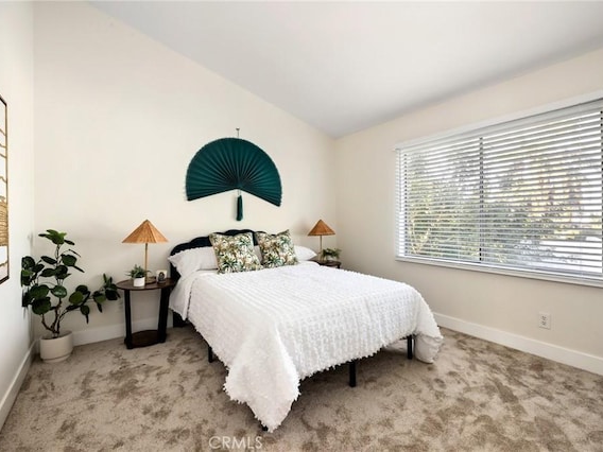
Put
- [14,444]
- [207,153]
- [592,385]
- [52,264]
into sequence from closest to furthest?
[14,444] → [592,385] → [52,264] → [207,153]

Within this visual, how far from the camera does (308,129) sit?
429cm

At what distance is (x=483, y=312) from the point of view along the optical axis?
2775mm

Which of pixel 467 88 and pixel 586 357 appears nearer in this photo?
pixel 586 357

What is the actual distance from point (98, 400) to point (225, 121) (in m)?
2.96

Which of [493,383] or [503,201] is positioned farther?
[503,201]

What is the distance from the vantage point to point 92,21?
2894 millimetres

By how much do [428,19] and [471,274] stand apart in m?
2.25

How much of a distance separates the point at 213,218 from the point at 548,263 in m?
3.31

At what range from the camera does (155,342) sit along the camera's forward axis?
2.79 metres

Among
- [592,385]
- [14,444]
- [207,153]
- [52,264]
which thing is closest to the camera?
[14,444]

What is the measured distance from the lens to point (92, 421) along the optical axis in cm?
169

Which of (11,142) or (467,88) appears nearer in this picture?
(11,142)

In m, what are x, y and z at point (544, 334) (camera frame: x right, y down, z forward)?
(2.02, 0.90, 2.39)

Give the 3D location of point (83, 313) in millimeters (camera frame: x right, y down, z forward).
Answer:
(-1880, 757, 2603)

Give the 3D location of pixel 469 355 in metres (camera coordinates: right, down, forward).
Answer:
(1.40, 1.08, 2.41)

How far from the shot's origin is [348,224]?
168 inches

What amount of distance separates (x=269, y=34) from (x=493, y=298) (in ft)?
10.4

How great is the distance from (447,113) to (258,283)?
2577 mm

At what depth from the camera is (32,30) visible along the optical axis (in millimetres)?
2606

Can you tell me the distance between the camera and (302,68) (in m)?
3.04

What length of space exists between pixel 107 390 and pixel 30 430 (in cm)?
41

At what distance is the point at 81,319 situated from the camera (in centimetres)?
284
